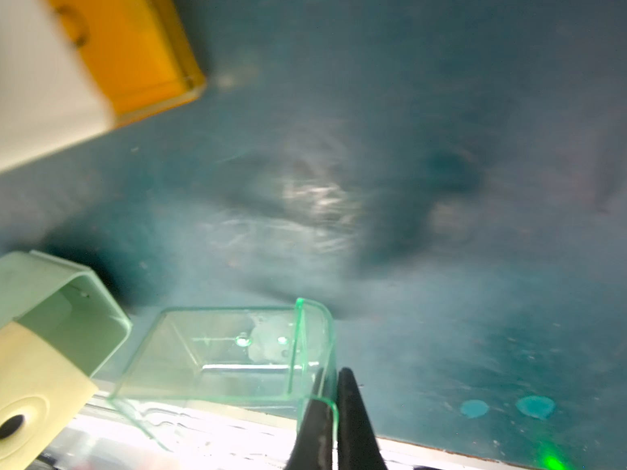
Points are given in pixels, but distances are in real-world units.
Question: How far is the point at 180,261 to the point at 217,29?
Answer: Roughly 10.1 cm in a straight line.

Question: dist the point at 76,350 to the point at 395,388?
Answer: About 18.0 cm apart.

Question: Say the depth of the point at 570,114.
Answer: It's roughly 6.6 cm from the lens.

